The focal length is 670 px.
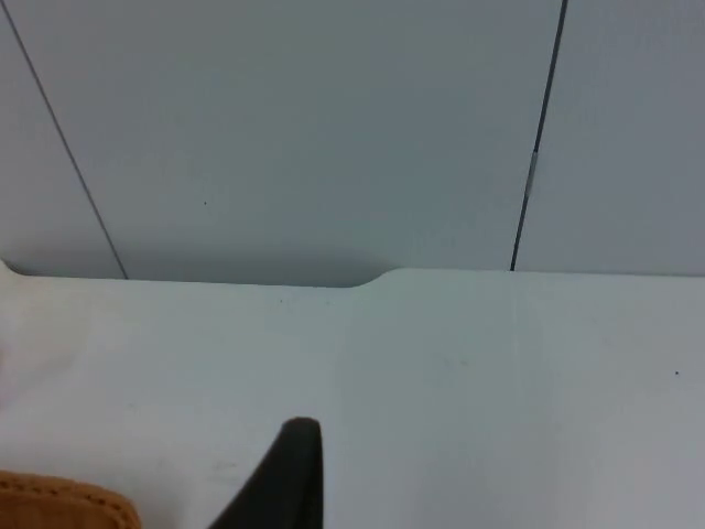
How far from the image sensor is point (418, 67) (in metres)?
0.503

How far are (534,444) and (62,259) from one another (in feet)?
1.666

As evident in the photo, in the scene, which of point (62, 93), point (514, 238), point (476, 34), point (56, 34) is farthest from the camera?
point (514, 238)

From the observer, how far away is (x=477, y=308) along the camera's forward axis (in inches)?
25.54

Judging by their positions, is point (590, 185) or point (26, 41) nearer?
point (26, 41)

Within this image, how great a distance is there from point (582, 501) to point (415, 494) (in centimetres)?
12.5

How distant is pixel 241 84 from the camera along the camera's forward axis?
0.531 m

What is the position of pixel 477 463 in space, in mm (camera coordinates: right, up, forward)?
(101, -143, 537)

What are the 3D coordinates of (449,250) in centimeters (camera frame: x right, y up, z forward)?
(9.7, 3.2, 65.9)

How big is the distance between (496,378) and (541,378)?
0.039m

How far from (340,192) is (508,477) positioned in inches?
11.11

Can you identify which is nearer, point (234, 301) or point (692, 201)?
point (692, 201)

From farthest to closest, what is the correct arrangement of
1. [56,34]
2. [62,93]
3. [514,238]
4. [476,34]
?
[514,238], [62,93], [56,34], [476,34]

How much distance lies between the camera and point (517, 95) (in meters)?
0.512

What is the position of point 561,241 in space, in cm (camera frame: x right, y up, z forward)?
(19.8, 3.9, 63.6)

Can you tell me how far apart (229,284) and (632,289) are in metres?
0.399

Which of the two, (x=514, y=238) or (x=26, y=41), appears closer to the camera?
(x=26, y=41)

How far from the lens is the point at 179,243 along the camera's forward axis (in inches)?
26.90

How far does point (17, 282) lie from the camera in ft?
2.303

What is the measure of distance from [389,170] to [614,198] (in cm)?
19.7

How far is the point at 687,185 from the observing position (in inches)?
22.42

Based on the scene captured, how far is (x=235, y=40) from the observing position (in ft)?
1.646

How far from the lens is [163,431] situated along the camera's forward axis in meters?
0.571
